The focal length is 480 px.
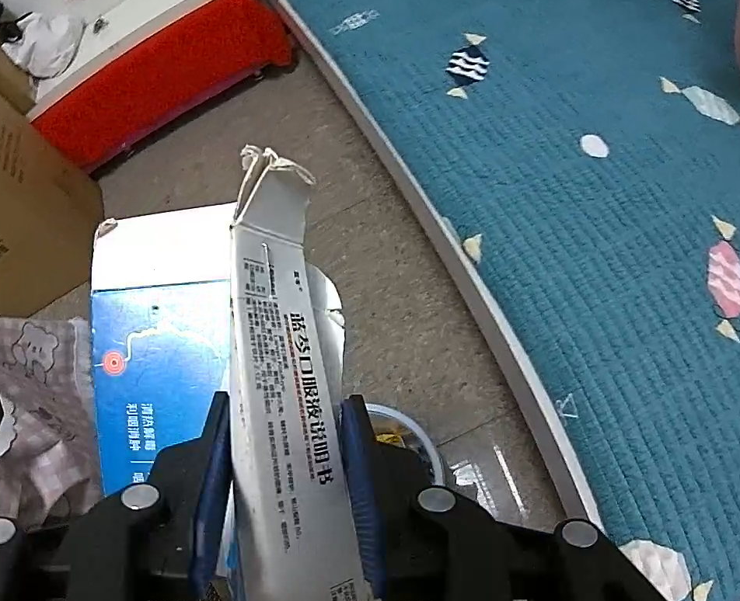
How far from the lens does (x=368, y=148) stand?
1.202 m

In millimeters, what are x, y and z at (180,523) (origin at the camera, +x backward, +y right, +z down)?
(-69, -30, 38)

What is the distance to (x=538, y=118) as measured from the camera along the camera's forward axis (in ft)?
2.046

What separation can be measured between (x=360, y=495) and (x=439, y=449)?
849 mm

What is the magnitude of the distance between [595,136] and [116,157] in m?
1.468

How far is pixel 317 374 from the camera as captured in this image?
0.392 ft

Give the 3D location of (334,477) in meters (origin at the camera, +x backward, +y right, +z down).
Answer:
(-0.114, -0.008, 0.044)

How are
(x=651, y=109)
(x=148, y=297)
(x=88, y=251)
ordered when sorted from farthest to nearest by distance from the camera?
(x=88, y=251) > (x=651, y=109) > (x=148, y=297)

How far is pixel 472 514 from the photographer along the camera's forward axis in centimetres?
7.7

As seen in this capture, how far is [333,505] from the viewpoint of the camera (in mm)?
112

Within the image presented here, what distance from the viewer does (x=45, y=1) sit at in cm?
104.9

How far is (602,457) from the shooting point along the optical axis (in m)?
0.443

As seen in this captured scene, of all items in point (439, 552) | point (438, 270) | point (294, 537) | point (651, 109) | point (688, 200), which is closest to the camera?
point (439, 552)

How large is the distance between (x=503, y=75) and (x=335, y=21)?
0.355m

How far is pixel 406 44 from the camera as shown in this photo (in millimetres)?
739

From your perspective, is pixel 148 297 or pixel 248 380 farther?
pixel 148 297

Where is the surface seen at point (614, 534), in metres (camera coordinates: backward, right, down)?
(-0.412, 0.265, 0.240)

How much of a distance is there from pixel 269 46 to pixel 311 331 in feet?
4.579

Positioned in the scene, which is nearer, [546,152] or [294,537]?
[294,537]

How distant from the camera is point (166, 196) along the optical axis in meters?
1.294

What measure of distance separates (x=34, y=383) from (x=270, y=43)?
117.1 centimetres

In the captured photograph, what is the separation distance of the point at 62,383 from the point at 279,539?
65.0 centimetres

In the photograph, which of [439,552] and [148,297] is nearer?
[439,552]
